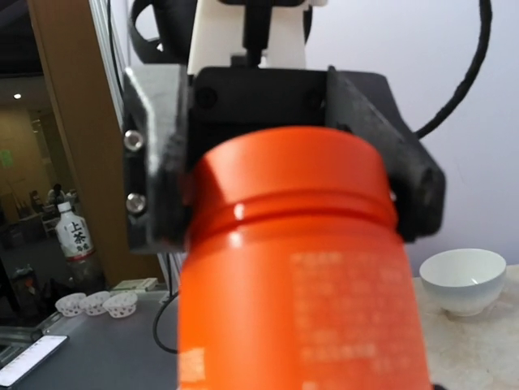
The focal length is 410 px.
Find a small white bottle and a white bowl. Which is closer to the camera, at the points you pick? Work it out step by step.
Small white bottle: at (73, 231), depth ≈ 91.9 cm
White bowl: at (465, 271), depth ≈ 55.8 cm
Depths: 55.8 < 91.9
Closer: white bowl
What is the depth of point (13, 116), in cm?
457.5
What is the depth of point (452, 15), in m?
0.589
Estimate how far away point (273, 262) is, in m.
0.070
